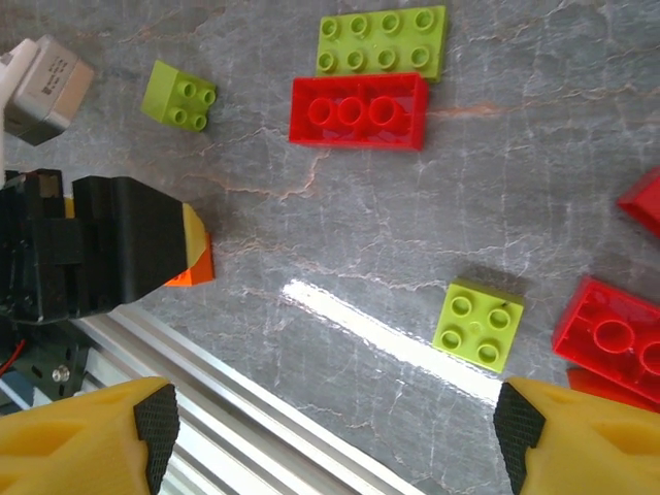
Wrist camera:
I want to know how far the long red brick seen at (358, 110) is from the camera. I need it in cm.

Around 19.3 cm.

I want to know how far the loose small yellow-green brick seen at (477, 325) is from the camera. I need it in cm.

Around 17.4 cm.

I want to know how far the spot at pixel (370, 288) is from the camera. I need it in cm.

Around 21.5 cm.

